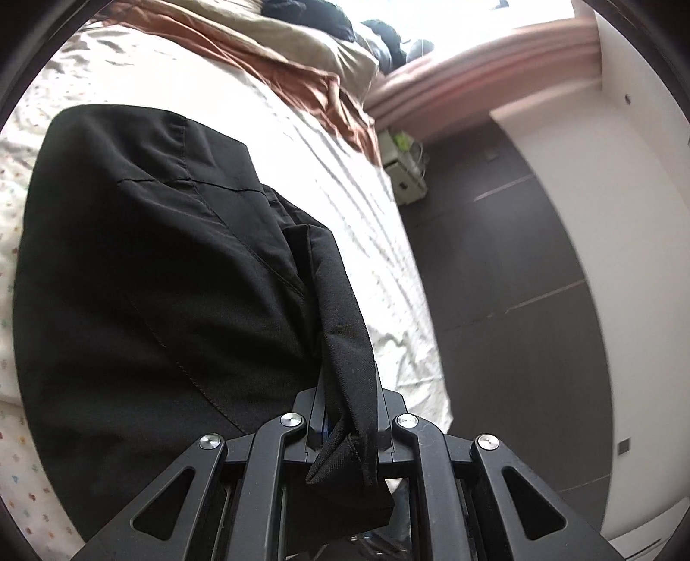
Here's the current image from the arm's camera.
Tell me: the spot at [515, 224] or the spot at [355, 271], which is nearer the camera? spot at [355, 271]
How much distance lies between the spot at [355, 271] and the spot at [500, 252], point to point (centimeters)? 122
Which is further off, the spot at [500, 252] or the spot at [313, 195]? spot at [500, 252]
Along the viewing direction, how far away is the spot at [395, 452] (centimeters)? 7
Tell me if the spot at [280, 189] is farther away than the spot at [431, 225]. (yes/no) no
